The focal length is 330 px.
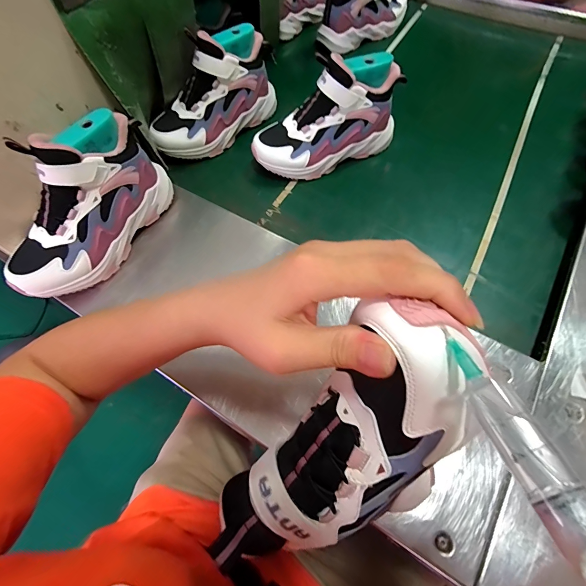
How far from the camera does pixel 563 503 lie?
9.8cm

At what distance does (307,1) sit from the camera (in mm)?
724

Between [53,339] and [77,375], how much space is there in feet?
0.149

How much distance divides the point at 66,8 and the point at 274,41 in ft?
1.345

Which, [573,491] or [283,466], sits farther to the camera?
[283,466]

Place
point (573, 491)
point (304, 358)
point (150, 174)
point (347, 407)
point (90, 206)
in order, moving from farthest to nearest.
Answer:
1. point (150, 174)
2. point (90, 206)
3. point (347, 407)
4. point (304, 358)
5. point (573, 491)

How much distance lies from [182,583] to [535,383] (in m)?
0.381

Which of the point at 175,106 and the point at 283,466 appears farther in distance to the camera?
the point at 175,106

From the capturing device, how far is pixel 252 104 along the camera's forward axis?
0.586 metres

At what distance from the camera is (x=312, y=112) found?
1.667ft

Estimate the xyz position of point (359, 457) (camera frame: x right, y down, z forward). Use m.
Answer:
(0.036, 0.089, 0.182)

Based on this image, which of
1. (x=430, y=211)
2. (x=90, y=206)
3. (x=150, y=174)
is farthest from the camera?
(x=430, y=211)

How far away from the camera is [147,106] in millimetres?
522

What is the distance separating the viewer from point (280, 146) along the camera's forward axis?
0.524m

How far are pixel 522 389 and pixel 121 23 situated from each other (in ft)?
2.087

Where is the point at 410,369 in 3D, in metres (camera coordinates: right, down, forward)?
(0.051, 0.033, 0.145)

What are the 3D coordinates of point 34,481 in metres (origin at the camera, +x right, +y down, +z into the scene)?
(-0.168, 0.123, 0.218)

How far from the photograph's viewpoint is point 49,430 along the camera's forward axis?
22.6cm

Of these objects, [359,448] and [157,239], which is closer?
[359,448]

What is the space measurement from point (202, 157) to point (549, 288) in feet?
1.862

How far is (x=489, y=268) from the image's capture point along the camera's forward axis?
46.9 cm

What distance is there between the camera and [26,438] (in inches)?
8.41

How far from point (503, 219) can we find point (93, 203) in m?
0.572
